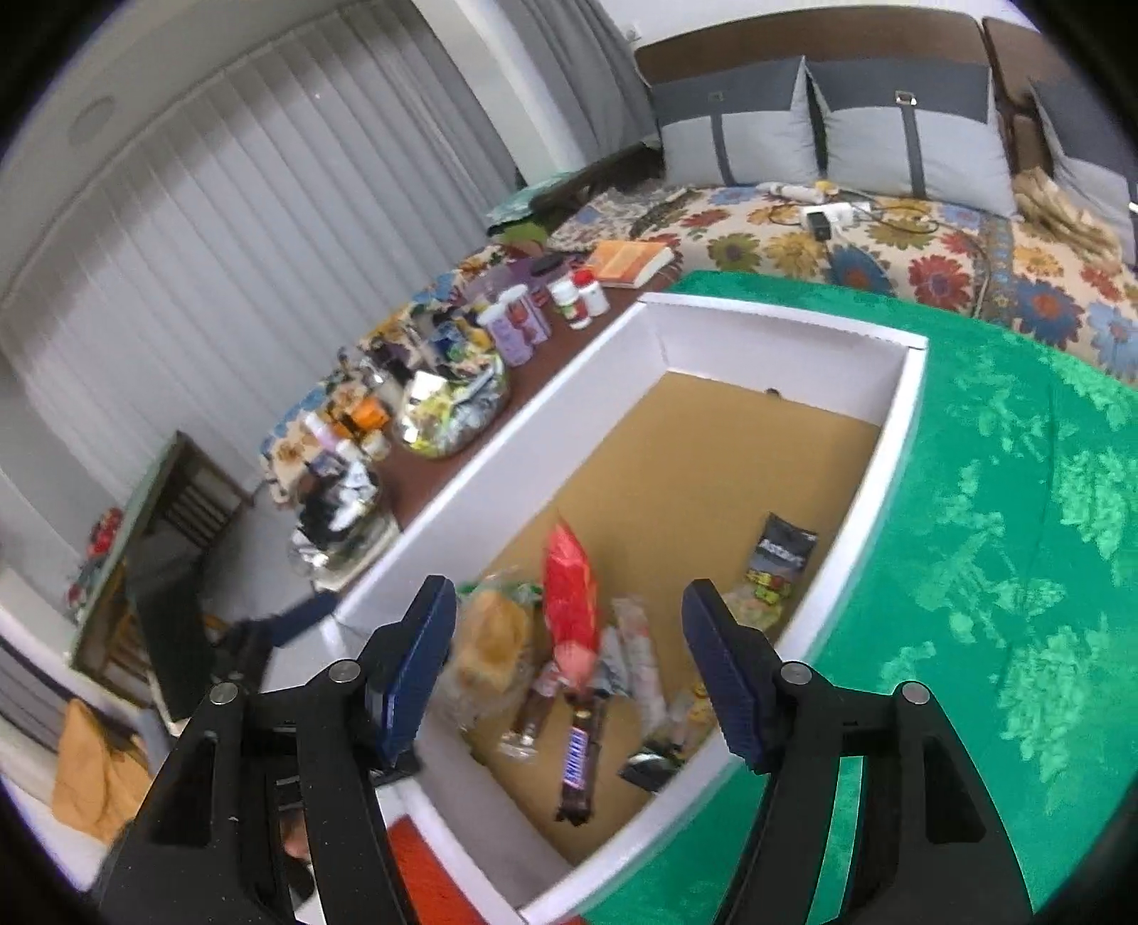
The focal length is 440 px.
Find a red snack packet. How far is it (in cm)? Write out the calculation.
Pixel: (570, 585)
Opposite edges: (543, 606), (596, 601)
Apparent size = sqrt((596 - 543)^2 + (606 - 601)^2) = 53 px
True size: about 3.9 cm
Depth = focal length * true size / apparent size = 440 * 3.9 / 53 = 32.4 cm
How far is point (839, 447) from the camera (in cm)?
34.3
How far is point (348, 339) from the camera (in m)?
2.545
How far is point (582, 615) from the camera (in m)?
0.300
